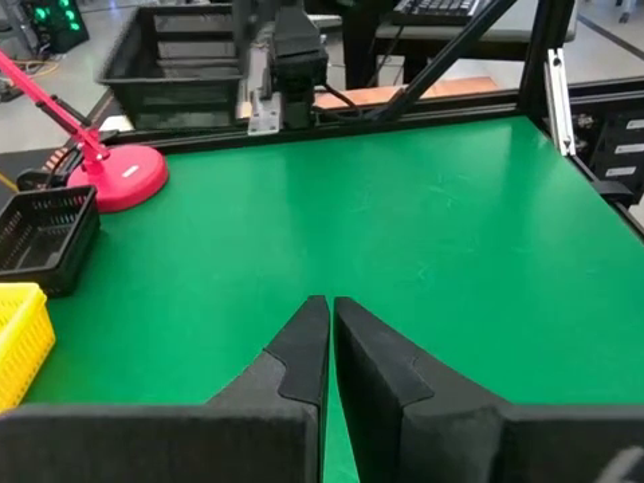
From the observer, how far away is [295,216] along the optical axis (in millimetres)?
555

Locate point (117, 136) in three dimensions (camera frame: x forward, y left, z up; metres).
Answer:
(0.729, 0.356, 0.183)

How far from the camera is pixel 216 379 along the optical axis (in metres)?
0.382

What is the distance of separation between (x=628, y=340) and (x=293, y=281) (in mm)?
309

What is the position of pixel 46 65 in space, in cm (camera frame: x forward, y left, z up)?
(384.5, 256.8, 164.6)

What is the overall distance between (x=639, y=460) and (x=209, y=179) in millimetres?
637

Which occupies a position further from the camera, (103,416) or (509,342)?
(509,342)

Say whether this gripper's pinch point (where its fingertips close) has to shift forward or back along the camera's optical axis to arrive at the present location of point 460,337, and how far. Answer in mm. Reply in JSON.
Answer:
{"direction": "forward", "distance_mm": 294}

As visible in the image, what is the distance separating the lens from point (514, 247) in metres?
0.489

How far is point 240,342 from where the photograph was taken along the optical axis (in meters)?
0.412

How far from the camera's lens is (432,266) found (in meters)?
0.474

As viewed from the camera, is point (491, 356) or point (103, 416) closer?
point (103, 416)

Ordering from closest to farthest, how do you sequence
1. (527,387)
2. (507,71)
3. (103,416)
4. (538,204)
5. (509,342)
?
(103,416) < (527,387) < (509,342) < (538,204) < (507,71)

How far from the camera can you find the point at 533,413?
3.6 cm

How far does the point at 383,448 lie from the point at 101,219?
603mm

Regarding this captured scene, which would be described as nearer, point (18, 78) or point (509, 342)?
point (509, 342)

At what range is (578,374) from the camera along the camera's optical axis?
0.369 metres

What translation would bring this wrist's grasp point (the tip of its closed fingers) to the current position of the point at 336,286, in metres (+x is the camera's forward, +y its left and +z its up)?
(0.351, -0.012, -0.027)

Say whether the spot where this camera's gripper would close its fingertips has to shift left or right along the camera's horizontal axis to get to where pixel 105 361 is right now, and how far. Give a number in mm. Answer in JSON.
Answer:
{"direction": "left", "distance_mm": 211}

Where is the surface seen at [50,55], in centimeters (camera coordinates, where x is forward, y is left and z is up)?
(403.6, 265.3, 181.8)

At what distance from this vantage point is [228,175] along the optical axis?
641 mm

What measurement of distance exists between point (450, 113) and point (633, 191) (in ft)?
1.229

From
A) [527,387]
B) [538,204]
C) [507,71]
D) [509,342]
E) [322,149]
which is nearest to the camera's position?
[527,387]

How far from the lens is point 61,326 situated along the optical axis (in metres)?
0.438

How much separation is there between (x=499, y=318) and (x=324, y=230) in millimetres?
218

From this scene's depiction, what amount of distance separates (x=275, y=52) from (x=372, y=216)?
277mm

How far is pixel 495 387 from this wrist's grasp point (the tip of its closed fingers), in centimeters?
30.8
